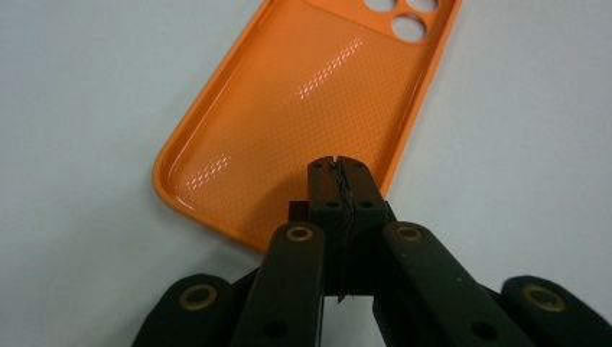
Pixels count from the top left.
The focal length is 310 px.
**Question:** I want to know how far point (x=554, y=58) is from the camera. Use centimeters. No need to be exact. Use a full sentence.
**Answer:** The camera is separated from point (x=554, y=58) by 15 centimeters.

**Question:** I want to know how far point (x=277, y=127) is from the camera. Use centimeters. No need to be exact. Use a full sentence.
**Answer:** The camera is separated from point (x=277, y=127) by 12 centimeters.

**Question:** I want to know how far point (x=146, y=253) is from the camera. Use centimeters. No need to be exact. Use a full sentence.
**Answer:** The camera is separated from point (x=146, y=253) by 10 centimeters.

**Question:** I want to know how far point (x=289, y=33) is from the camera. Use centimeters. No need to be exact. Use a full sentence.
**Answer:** The camera is separated from point (x=289, y=33) by 14 centimeters.

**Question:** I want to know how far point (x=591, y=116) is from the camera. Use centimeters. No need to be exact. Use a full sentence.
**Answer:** The camera is separated from point (x=591, y=116) by 14 centimeters.

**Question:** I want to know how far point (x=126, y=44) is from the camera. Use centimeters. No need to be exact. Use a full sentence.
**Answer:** The camera is separated from point (x=126, y=44) by 13 centimeters.

